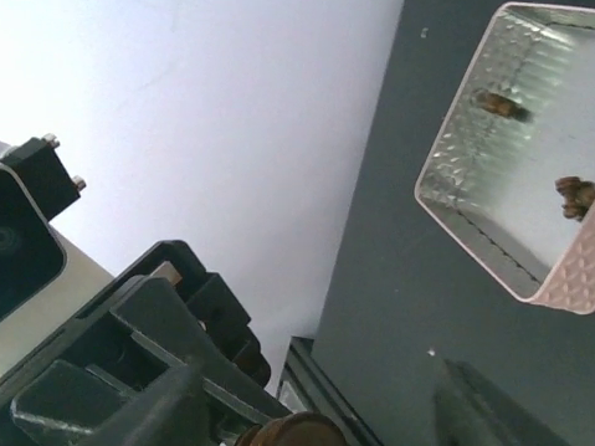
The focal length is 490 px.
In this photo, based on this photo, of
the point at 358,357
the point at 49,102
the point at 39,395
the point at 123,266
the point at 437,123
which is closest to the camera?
the point at 39,395

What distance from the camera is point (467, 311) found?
408 millimetres

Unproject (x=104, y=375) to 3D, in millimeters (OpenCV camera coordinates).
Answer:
(-57, 46, 146)

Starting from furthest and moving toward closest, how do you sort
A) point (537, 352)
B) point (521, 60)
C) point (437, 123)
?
point (437, 123), point (521, 60), point (537, 352)

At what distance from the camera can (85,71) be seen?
0.61 meters

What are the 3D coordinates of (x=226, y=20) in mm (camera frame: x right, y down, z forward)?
(-95, -272, 651)

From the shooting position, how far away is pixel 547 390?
1.045ft

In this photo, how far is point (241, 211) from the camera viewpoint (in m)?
0.70

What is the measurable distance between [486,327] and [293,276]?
1.278 ft

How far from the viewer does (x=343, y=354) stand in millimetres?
597

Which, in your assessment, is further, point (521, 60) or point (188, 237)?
point (188, 237)

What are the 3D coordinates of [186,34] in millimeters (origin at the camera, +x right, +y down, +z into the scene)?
(-146, -249, 640)

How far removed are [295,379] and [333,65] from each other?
45.9 cm

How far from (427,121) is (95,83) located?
415mm

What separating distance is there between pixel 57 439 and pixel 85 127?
562mm

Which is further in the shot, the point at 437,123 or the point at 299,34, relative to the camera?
the point at 299,34

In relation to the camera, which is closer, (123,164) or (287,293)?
(123,164)

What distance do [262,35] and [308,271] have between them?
34.8 cm

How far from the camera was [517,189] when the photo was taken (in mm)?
380

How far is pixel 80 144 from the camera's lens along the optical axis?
24.62 inches

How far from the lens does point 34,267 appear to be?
0.489 feet

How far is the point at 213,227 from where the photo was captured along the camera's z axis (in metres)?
0.69

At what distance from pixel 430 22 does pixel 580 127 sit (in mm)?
294
